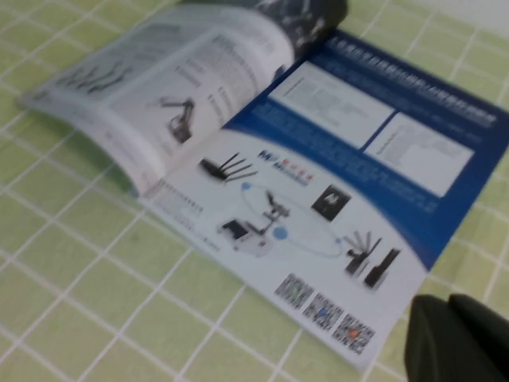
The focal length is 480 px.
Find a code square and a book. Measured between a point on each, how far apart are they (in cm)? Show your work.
Code square: at (322, 310), depth ≈ 33.0 cm
Book: at (310, 159), depth ≈ 40.2 cm
Difference across the image ≈ 11.1 cm
Depth difference = 40.2 − 33.0 = 7.2 cm
Total distance = √(difference across the image² + depth difference²) = √(11.1² + 7.2²) = 13.2 cm
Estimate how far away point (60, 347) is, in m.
0.309
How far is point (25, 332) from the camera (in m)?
0.313
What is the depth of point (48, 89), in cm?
41.8
